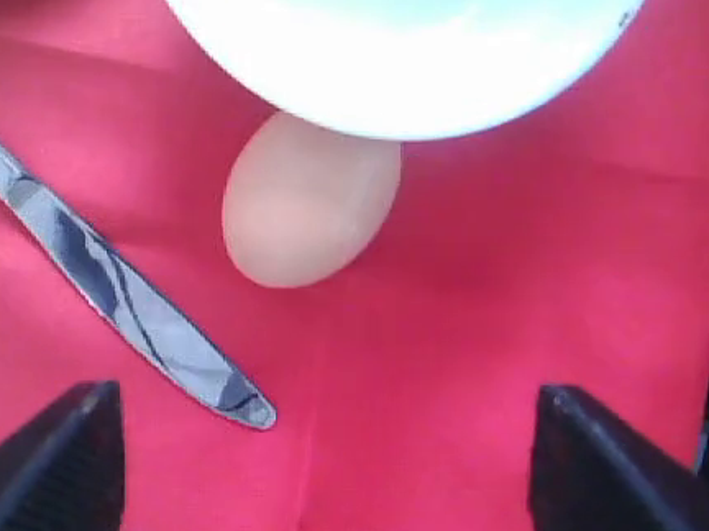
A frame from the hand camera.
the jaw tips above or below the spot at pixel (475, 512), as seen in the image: above
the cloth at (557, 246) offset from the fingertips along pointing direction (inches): 5.0
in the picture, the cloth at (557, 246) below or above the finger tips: above
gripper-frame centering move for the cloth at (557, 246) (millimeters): right 68, down 20
